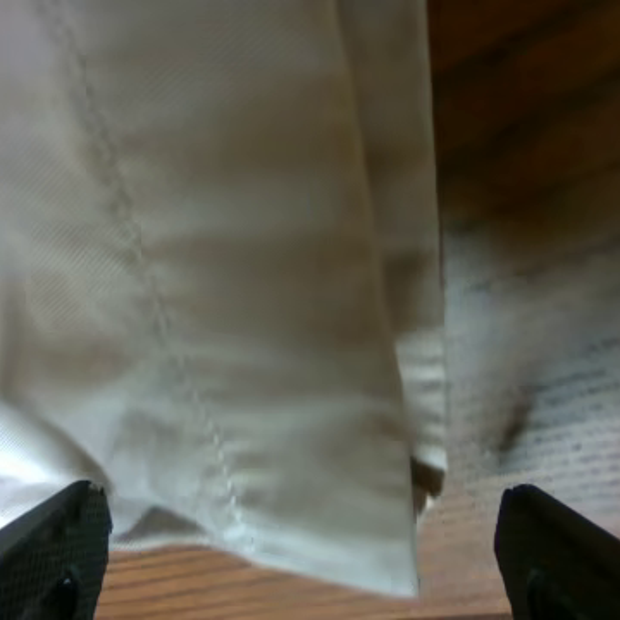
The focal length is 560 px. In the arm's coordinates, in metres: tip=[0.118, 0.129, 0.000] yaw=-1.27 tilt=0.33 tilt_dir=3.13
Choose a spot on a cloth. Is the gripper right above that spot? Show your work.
Cloth: pixel (97, 269)
Spot straight below the gripper: (309, 441)
Error right in the image: about -0.025 m
Error up in the image: about 0.047 m
Image right, in the arm's axes = (cos(yaw), sin(yaw)) = (cos(-1.27), sin(-1.27)) = (0.296, -0.955)
Image up, in the arm's axes = (-sin(yaw), cos(yaw)) = (0.955, 0.296)
Move = error right * image right + error up * image up = -0.025 * (0.296, -0.955) + 0.047 * (0.955, 0.296) = (0.037, 0.038) m
Target = tip + move = (0.118, 0.129) + (0.037, 0.038) = (0.155, 0.167) m
Length of the move = sqrt(0.037^2 + 0.038^2) = 0.053 m
Lined up (within 0.02 m)? 0.053 >= 0.02, so no
